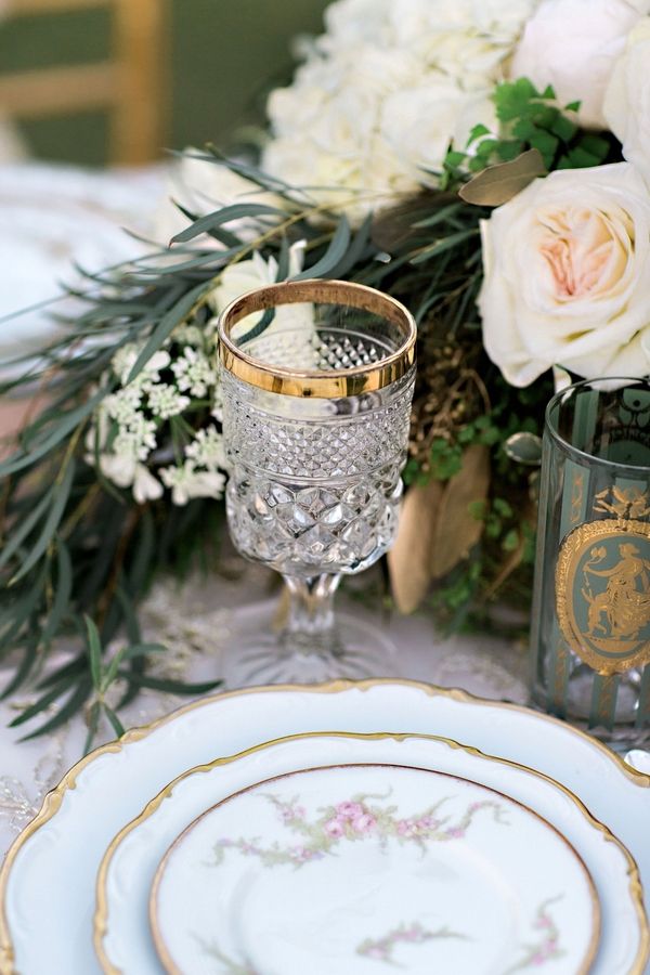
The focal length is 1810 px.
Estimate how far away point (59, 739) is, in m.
0.720
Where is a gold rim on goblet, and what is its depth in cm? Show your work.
Location: (315, 376)
Edge pixels: (220, 339), (413, 341)
Span in the image = √((413 − 220)² + (341 − 339)²) = 193 px
Actual span ≈ 6.9 cm
Distance = focal length × actual span / span in the image = 1810 × 6.9 / 193 = 64.7 cm
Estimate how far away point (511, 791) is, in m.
0.615
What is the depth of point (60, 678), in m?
0.745
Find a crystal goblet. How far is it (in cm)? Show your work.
Location: (313, 462)
Edge pixels: (303, 679), (320, 280)
Span in the image = √((320 − 303)² + (679 − 280)²) = 399 px
Actual span ≈ 15.1 cm
Distance = focal length × actual span / span in the image = 1810 × 15.1 / 399 = 68.5 cm
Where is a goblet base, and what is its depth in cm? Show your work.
Location: (302, 652)
Edge pixels: (224, 650), (395, 654)
Span in the image = √((395 − 224)² + (654 − 650)²) = 171 px
Actual span ≈ 7.3 cm
Distance = focal length × actual span / span in the image = 1810 × 7.3 / 171 = 77.3 cm
